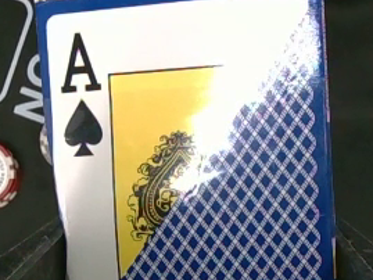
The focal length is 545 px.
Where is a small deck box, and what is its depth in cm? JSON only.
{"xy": [199, 212], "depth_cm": 11.9}
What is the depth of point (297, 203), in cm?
11.7
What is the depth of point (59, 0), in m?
0.121
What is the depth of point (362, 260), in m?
0.107
